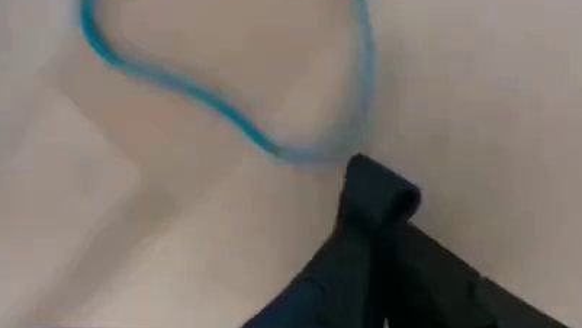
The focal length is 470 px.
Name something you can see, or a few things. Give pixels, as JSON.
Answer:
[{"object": "blue band", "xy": [227, 34]}]

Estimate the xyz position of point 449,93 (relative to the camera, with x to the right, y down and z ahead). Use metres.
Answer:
(0.035, -0.016, 0.102)

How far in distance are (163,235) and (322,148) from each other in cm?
4.5

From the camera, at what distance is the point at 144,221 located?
0.386 feet

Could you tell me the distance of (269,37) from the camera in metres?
0.107

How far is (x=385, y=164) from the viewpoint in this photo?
0.106 metres

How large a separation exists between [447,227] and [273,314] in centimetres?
5.8

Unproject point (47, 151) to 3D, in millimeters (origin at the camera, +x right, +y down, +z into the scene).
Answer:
(-60, -3, 119)

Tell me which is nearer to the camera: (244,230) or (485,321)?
(485,321)

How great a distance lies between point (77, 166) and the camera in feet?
0.389

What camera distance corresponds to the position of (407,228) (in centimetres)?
9.6

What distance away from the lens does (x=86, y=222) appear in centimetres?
12.0

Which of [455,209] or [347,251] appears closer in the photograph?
[347,251]

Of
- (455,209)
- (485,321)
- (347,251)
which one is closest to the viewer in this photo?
(485,321)

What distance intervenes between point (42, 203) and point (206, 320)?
0.051 metres

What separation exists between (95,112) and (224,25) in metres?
0.038

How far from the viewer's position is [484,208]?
0.104 metres

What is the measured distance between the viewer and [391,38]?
0.102 meters
